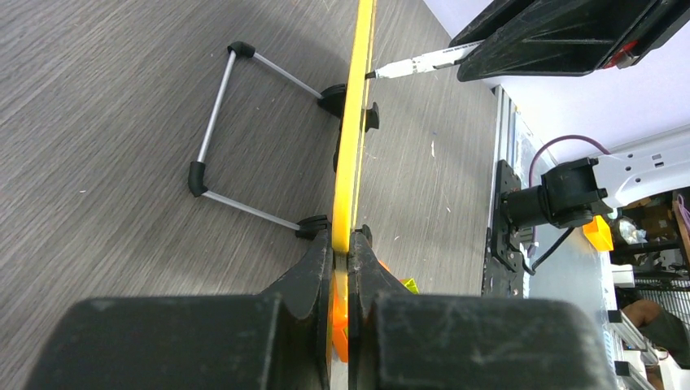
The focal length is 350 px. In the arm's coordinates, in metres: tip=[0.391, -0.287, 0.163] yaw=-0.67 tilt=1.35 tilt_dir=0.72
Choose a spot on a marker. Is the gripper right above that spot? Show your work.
Marker: pixel (437, 60)
Going straight down, the gripper lands at: (216, 284)
Gap right in the picture ≈ 0.046 m
Gap up in the picture ≈ 0.105 m
Picture right, in the arm's axes = (cos(yaw), sin(yaw)) = (cos(-0.67), sin(-0.67)) = (0.784, -0.621)
Picture up, in the arm's axes = (-sin(yaw), cos(yaw)) = (0.621, 0.784)
Move = gap right * picture right + gap up * picture up = 0.046 * (0.784, -0.621) + 0.105 * (0.621, 0.784) = (0.101, 0.054) m
Goal = tip + move = (0.391, -0.287) + (0.101, 0.054) = (0.492, -0.233) m
Distance to move = sqrt(0.101^2 + 0.054^2) = 0.115 m
Lined up (within 0.02 m)? 0.115 >= 0.02, so no
